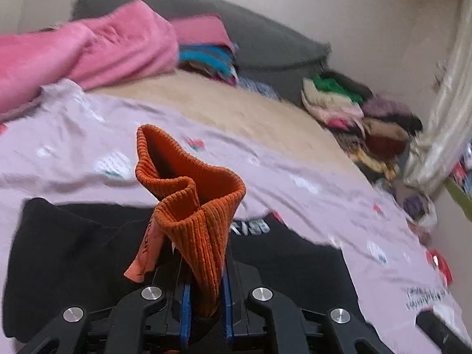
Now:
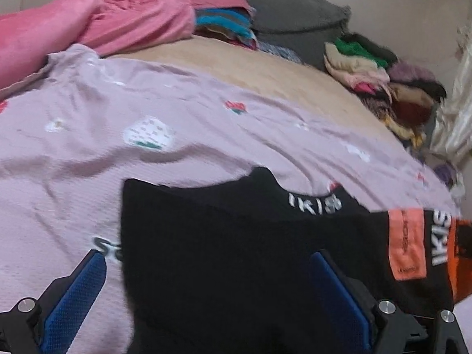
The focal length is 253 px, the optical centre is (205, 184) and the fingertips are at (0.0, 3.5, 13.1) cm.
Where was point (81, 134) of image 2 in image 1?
[64, 161]
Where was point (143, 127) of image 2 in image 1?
[110, 159]
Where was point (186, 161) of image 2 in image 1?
[139, 188]
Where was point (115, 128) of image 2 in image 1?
[89, 158]
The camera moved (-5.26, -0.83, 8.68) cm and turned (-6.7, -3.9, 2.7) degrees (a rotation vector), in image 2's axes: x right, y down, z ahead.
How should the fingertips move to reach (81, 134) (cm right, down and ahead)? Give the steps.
In image 1: (64, 161)
Lens distortion: too large to triangulate
Depth by eye ≈ 29.2 cm
Right of the camera ≈ -15.9 cm
Down from the camera ≈ -6.4 cm
From the fingertips = (right, down, depth) - fingertips = (-15.9, -6.4, 29.2) - (0.0, 3.5, 13.1) = (-15.9, -9.9, 16.1) cm
Would closing now pinch that exact spot? no
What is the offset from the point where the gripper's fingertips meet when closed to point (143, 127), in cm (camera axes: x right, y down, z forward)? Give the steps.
In image 1: (110, 159)
Lens distortion: too large to triangulate
Depth by eye ≈ 30.9 cm
Right of the camera ≈ -7.8 cm
Down from the camera ≈ -7.2 cm
From the fingertips = (right, down, depth) - fingertips = (-7.8, -7.2, 30.9) - (0.0, 3.5, 13.1) = (-7.8, -10.7, 17.8) cm
Would closing now pinch that exact spot? no
